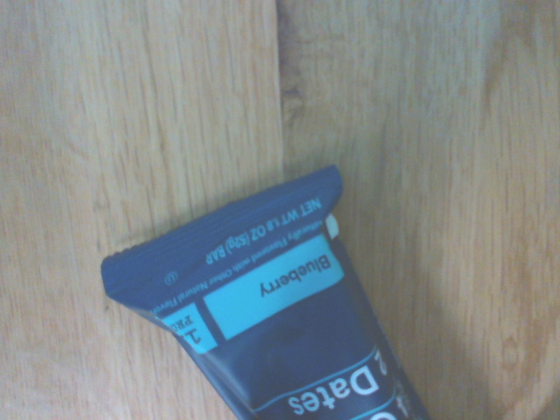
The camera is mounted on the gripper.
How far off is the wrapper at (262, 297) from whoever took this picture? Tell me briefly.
About 11.7 cm.
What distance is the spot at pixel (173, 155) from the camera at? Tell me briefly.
Estimated at 13.7 cm.
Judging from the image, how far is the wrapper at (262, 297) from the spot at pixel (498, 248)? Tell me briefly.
About 6.3 cm, straight-line.
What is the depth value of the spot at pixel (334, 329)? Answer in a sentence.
The spot at pixel (334, 329) sits about 11.9 cm away.
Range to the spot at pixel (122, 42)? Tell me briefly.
Close to 13.3 cm.
